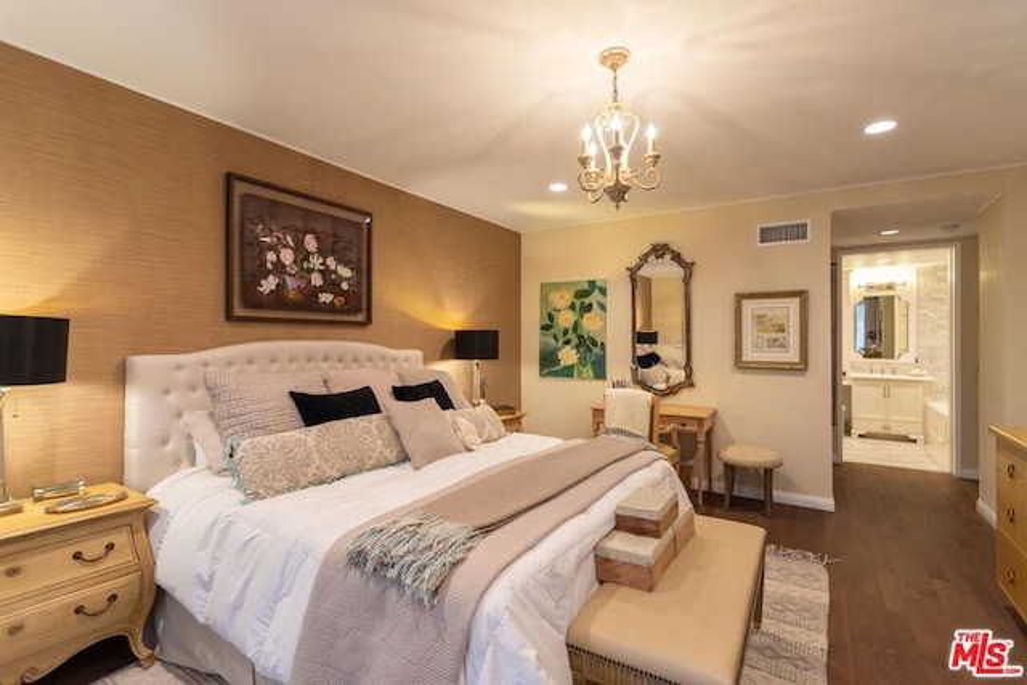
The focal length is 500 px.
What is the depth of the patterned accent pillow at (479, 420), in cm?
317.0
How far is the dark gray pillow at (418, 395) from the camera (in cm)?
315.7
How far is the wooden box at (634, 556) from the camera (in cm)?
173.2
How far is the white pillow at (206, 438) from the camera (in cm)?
236.0
